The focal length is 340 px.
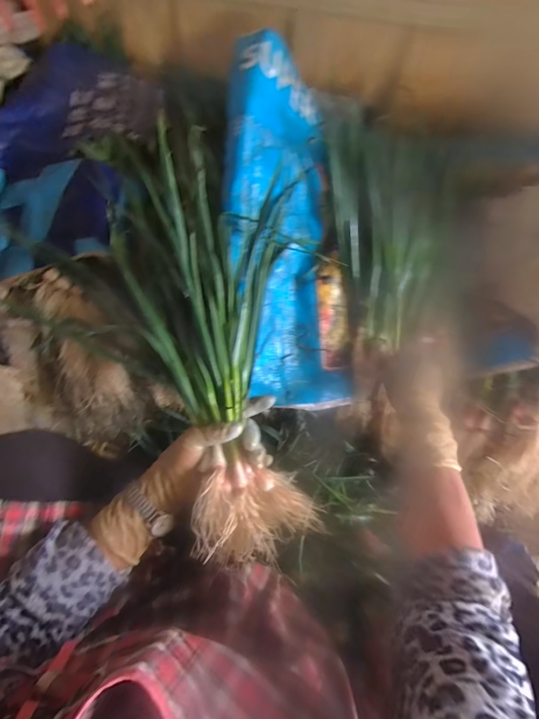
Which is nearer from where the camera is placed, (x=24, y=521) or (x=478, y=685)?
(x=478, y=685)

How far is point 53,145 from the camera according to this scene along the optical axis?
60.5 cm

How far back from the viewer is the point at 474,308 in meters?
0.482

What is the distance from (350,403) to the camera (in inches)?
20.72

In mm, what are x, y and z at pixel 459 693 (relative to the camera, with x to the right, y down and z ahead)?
(109, 192, 193)

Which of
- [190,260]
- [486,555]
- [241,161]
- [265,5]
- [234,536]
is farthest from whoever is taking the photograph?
[265,5]

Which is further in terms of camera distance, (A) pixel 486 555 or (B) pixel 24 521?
(B) pixel 24 521

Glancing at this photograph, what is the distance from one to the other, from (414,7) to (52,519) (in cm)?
91.2

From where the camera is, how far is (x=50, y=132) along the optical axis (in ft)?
1.971

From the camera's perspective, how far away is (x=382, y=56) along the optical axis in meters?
0.611

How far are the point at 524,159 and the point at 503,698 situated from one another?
24.53 inches

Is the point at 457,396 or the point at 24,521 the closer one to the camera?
the point at 24,521

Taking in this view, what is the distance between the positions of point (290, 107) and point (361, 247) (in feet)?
0.914

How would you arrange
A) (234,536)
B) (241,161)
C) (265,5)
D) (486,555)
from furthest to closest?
(265,5) > (241,161) > (234,536) > (486,555)

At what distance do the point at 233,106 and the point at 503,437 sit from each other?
0.610 m

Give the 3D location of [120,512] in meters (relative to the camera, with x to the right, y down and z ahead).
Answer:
(-0.151, 0.155, 0.339)

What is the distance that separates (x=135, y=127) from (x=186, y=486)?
0.616 metres

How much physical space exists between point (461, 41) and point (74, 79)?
2.253 feet

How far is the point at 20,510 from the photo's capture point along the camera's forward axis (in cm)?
33.9

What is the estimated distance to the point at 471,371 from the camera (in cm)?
47.8

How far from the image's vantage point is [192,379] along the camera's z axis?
0.363m

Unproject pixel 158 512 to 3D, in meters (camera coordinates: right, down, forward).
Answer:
(-0.113, 0.157, 0.343)

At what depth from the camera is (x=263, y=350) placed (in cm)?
46.1
